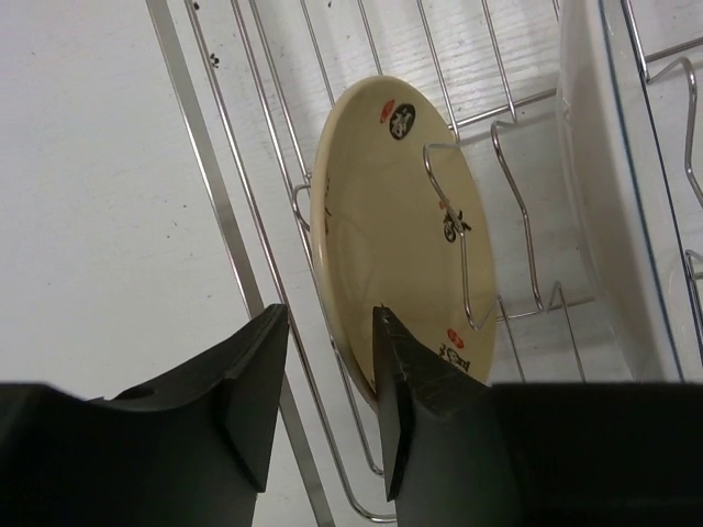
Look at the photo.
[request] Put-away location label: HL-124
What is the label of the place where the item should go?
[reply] HL-124
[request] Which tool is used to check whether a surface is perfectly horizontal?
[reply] A spirit level
[request] Is point (629, 70) further back in the scene than point (218, 313)? (Y/N)
[reply] N
[request] What is the distance between the camera and the tan round plate near (401, 236)? Reply in plain English.
[reply] Roughly 17.5 centimeters.
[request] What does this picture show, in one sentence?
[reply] It shows my dark gripper fingers near a tan plate standing in a metal wire rack, with white dishware beside it.
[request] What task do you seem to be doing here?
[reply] Handling a plate in a dish rack
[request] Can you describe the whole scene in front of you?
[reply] A tan plate with black and red markings stands on edge in a metal wire rack, with a white piece of dishware with a dark blue rim to its right. The rack sits on a pale surface with a few dark specks. My two dark gripper fingers reach in from the bottom, near the lower edge of the plate.
